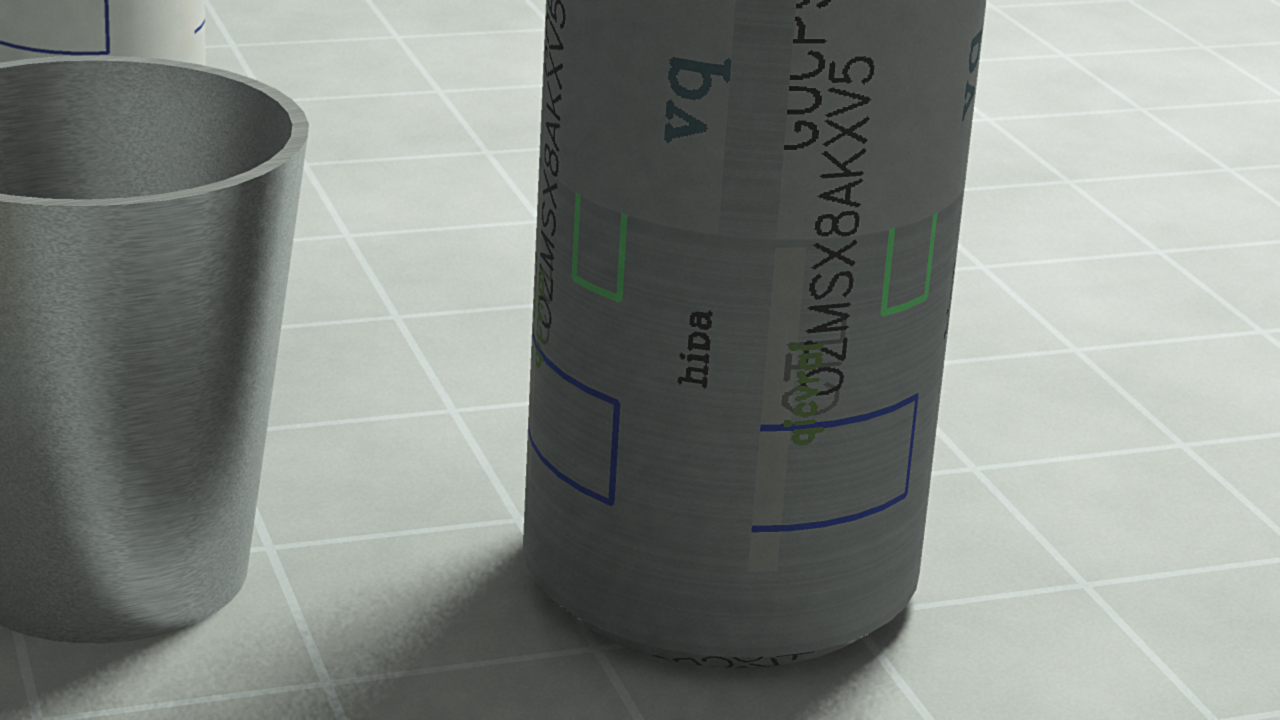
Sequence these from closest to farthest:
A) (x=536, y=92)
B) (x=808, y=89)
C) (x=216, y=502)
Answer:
1. (x=808, y=89)
2. (x=216, y=502)
3. (x=536, y=92)

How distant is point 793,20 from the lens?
16.82 inches

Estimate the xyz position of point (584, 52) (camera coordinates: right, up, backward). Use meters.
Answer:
(-0.010, 0.053, -0.446)

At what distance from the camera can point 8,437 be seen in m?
0.459

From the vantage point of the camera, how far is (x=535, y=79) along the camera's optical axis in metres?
0.785

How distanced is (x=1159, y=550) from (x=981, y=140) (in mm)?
243

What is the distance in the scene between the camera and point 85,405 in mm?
454

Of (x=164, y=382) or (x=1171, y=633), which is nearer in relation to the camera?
(x=164, y=382)

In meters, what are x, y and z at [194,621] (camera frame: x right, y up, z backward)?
(-0.084, -0.049, -0.490)

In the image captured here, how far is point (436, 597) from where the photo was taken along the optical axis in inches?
19.84

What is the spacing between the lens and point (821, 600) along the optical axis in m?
0.478

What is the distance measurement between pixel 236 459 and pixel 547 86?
0.090 m

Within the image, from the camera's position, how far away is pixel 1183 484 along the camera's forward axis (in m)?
0.565

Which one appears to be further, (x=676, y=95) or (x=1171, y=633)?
(x=1171, y=633)

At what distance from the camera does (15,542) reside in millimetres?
472

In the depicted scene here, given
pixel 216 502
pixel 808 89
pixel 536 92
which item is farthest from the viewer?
pixel 536 92

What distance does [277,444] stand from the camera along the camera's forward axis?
0.559m

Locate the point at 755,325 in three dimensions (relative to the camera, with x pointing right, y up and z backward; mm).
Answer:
(20, 6, -450)

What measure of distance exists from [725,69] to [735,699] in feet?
0.392

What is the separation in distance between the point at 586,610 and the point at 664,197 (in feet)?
0.284

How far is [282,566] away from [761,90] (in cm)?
14.7

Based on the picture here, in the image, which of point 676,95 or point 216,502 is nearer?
point 676,95

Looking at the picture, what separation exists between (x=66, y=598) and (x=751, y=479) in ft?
0.418
